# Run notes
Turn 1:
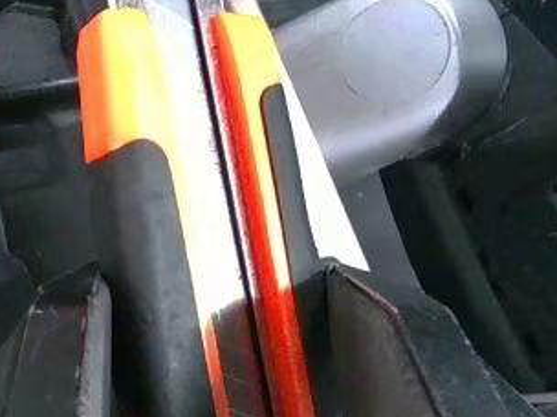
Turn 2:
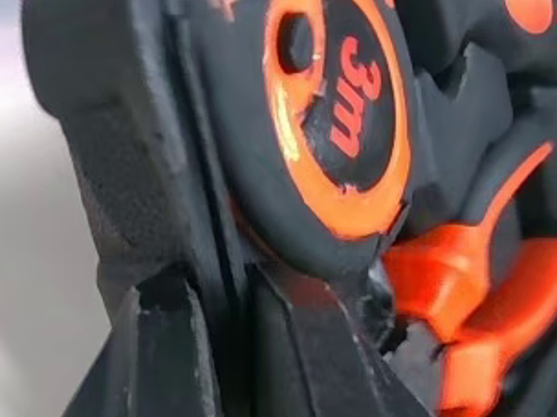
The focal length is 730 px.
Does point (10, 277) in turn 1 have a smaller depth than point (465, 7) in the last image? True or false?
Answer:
true
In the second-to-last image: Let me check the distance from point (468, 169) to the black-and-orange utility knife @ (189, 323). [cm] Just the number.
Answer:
32.2
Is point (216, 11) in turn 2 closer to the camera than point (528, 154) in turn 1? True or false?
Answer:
true
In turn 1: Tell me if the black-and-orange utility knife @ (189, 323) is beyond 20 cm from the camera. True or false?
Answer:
false
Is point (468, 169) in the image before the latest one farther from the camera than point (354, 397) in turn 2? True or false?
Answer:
true
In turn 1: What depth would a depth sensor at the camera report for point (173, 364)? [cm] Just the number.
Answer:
8.2
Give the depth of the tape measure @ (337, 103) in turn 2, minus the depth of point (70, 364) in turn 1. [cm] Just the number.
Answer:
4.6
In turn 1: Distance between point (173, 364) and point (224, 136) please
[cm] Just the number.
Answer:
3.2
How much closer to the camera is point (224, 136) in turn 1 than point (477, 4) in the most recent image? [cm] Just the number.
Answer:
7.0
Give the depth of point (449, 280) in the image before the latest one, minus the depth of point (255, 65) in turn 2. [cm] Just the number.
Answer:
31.6
